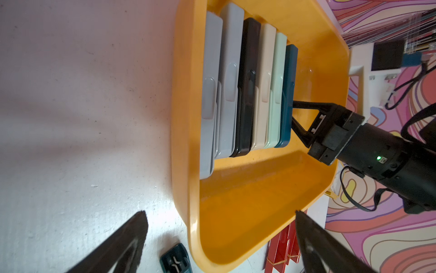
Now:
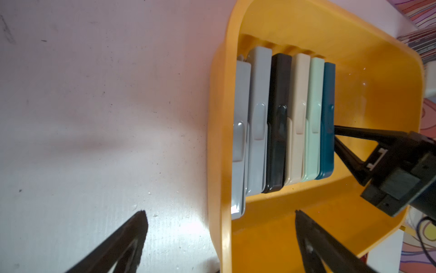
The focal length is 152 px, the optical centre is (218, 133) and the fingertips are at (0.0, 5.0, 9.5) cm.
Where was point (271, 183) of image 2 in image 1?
[239, 146]
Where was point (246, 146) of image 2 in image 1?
[217, 106]
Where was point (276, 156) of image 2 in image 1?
[245, 120]
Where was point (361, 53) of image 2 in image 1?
[311, 38]
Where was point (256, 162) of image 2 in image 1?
[227, 124]
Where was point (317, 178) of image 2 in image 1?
[276, 146]
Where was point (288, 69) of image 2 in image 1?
[257, 36]
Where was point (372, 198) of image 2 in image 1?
[317, 152]
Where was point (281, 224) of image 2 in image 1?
[243, 192]
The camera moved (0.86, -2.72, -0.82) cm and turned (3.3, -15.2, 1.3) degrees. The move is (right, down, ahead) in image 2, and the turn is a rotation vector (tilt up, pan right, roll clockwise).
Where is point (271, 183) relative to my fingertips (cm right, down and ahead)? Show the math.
Match in image 1: (239, 146)
Lens distortion: small, but non-square pixels can throw off triangulation
Depth by eye ≈ 16.3 cm
Right of the camera ≈ 5.7 cm
Down from the camera ≈ 4.9 cm
Offset = (right, down, depth) - fingertips = (5.7, 4.9, 16.3) - (0.0, 5.0, 9.5) = (5.7, -0.1, 6.8) cm
Between the fingers? no
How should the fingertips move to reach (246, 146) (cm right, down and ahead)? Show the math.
Match in image 1: (217, 106)
Lens distortion: small, but non-square pixels can throw off triangulation
Depth by eye ≈ 14.4 cm
Right of the camera = (x - centre x) * depth / focal length = (246 - 218) * 14.4 / 152 = 2.7 cm
Down from the camera = (y - centre y) * depth / focal length = (146 - 133) * 14.4 / 152 = 1.2 cm
Offset = (right, down, depth) - fingertips = (2.7, 1.2, 14.4) - (0.0, 5.0, 9.5) = (2.7, -3.8, 4.9) cm
Between the fingers? no
